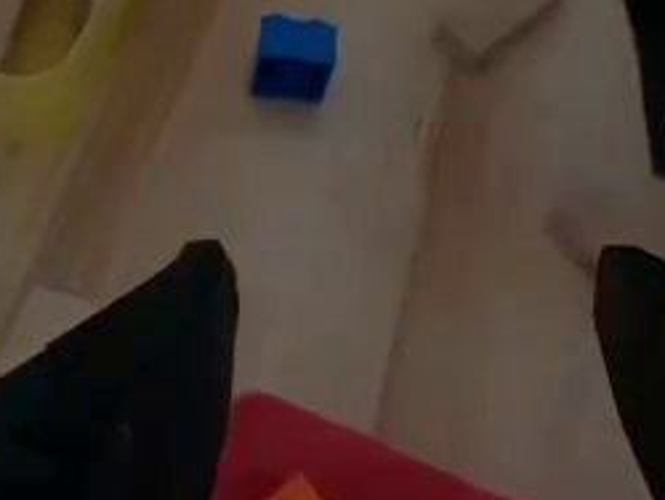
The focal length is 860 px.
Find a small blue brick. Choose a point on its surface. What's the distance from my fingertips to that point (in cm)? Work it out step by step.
Where the fingertips would meet: pixel (431, 290), depth ≈ 11.0 cm
Small blue brick: pixel (296, 41), depth ≈ 34.9 cm
Ahead = object depth − fingertip depth = 34.9 − 11.0 = 23.9 cm
Right of the fingertips ≈ -3.2 cm
Down from the fingertips ≈ -5.9 cm
Total distance = √(ahead² + right² + down²) = √(23.9² + (-3.2)² + (-5.9)²) = 24.8 cm
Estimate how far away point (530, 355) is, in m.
0.344
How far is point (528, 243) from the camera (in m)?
0.367
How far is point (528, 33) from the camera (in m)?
0.421
